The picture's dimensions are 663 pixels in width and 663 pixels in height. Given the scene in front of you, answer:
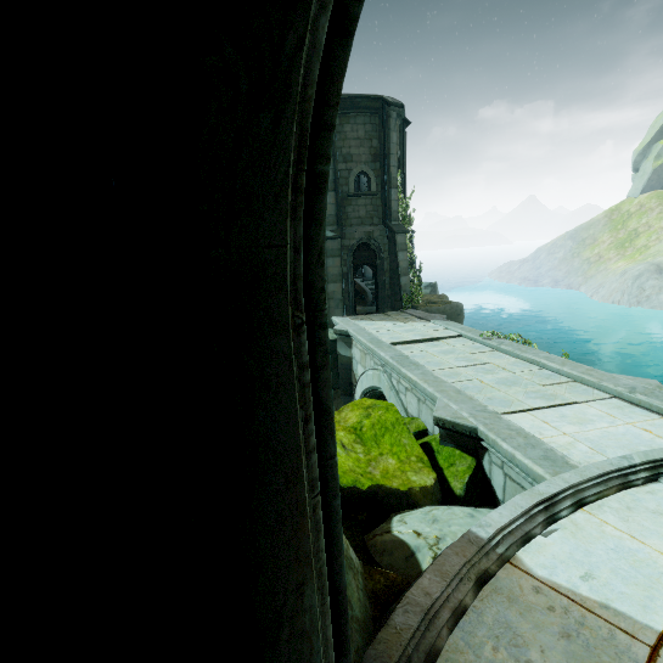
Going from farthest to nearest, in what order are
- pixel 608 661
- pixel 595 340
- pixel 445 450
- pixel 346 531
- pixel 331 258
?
1. pixel 595 340
2. pixel 331 258
3. pixel 445 450
4. pixel 346 531
5. pixel 608 661

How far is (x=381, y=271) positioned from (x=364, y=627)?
17485 millimetres

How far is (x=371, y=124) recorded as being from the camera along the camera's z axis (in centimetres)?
1863

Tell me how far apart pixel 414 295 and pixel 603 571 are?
18168 millimetres

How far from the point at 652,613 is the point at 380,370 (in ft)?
30.0

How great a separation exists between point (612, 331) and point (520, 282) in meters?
26.0

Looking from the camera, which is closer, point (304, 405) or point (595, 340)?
point (304, 405)

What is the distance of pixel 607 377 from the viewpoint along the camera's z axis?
29.2ft

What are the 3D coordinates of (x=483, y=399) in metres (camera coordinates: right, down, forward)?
(3.34, 1.51, 8.60)

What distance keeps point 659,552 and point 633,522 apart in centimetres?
48

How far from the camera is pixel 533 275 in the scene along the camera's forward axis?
66.2 m

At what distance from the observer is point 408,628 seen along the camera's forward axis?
3.31 m

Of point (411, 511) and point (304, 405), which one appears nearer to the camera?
point (304, 405)

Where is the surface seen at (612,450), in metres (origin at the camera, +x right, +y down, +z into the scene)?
(4.56, 1.95, 6.41)

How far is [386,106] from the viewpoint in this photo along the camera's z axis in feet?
60.5

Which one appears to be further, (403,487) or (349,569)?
(403,487)

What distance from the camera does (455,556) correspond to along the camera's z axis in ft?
13.4

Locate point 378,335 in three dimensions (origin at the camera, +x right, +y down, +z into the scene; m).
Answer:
(1.83, 0.17, 15.02)

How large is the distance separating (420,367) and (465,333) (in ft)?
14.0

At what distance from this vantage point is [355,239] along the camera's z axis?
1904 cm

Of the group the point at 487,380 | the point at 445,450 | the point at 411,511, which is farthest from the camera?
the point at 487,380

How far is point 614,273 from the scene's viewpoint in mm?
49345

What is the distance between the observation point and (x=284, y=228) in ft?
3.96
